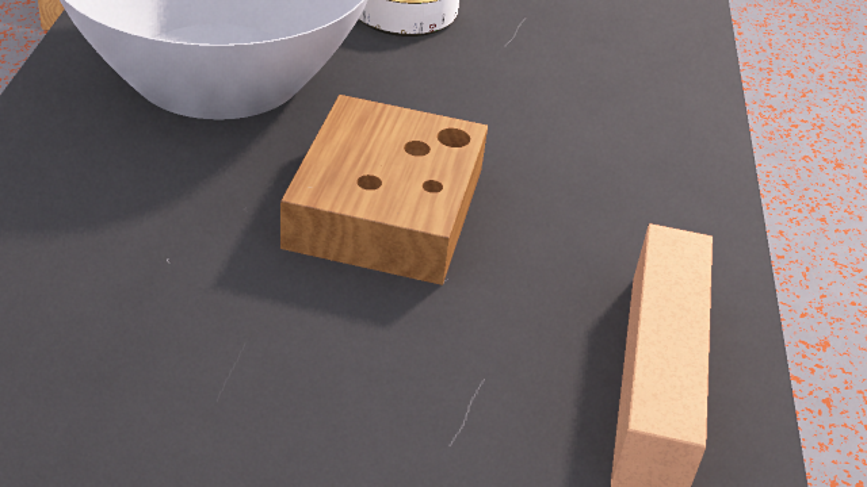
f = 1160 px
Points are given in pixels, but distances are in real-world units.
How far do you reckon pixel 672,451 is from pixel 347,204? 23.1 cm.
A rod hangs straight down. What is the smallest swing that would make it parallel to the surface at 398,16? 0 degrees.
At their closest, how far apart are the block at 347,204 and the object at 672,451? 10.7 cm.
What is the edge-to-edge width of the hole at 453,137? 2.1 cm.
